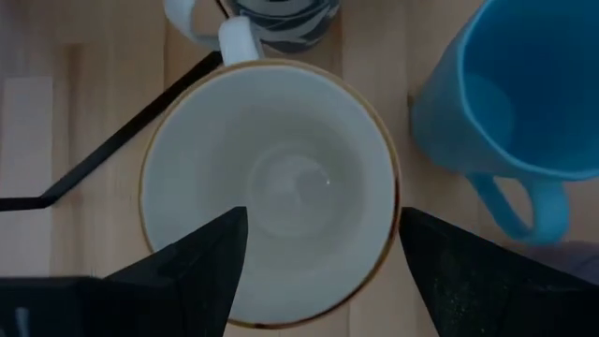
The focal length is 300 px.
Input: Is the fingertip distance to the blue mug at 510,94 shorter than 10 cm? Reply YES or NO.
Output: NO
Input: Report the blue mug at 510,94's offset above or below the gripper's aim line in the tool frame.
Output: 3.5 cm up
